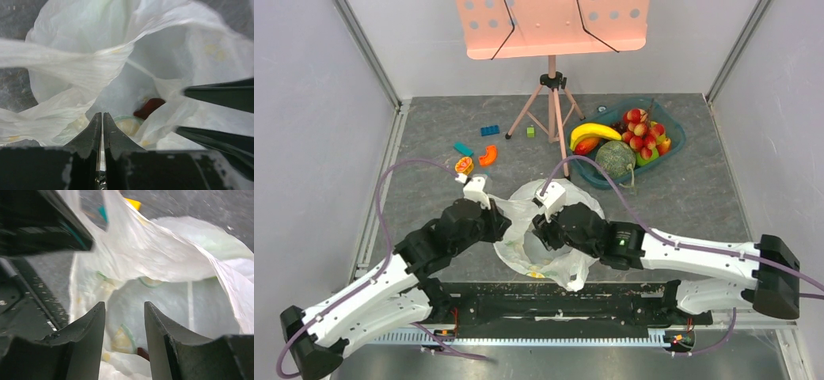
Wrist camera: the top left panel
In the photo, the dark red fruit at (150,107) is found to the right of the gripper.
Along the gripper's pointing direction, the dark red fruit at (150,107) lies ahead of the fingertips by 112 mm.
